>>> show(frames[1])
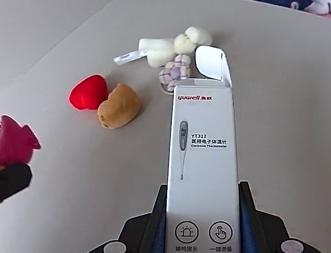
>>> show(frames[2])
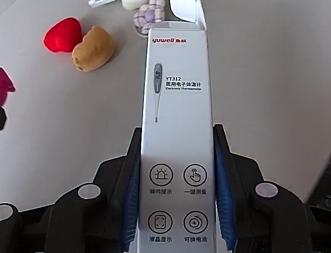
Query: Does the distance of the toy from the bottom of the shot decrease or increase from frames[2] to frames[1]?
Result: decrease
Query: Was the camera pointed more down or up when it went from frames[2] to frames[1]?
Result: up
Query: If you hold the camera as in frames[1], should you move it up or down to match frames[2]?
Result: down
